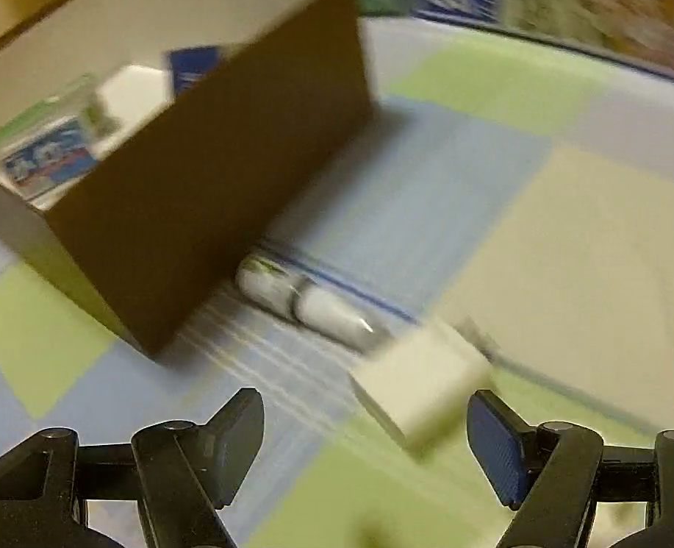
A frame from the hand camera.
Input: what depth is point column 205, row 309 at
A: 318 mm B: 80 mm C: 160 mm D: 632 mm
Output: A
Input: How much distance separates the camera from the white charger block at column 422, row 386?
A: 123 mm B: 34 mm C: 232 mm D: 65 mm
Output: C
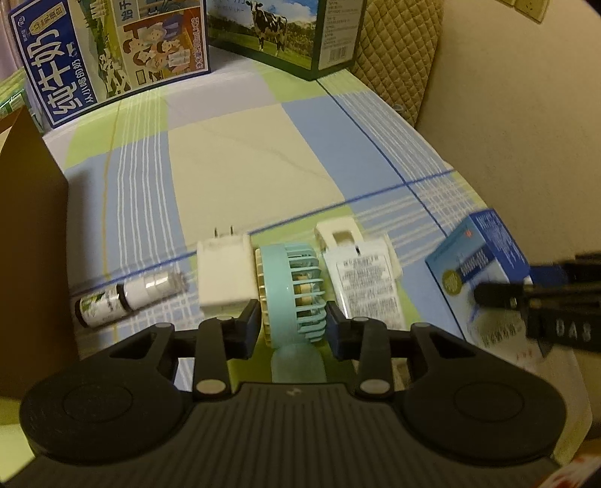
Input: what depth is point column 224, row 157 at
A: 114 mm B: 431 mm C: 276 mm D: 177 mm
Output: C
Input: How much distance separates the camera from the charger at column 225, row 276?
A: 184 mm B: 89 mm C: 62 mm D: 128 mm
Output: A
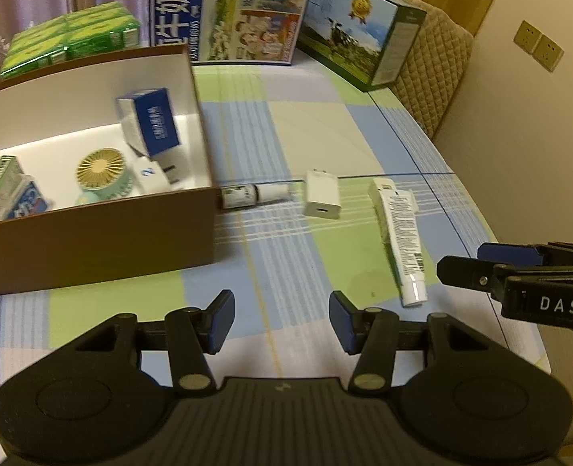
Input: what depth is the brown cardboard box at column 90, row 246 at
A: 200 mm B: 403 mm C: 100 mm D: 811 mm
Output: A
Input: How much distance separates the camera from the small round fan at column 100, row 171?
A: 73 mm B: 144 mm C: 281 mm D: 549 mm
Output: C
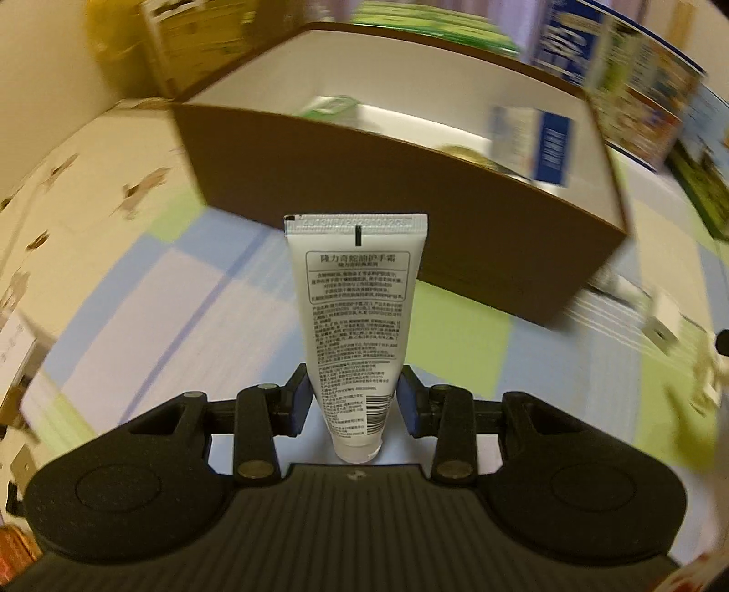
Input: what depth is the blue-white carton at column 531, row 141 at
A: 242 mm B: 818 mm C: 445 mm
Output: A
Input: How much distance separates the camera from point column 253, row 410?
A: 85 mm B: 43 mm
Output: A
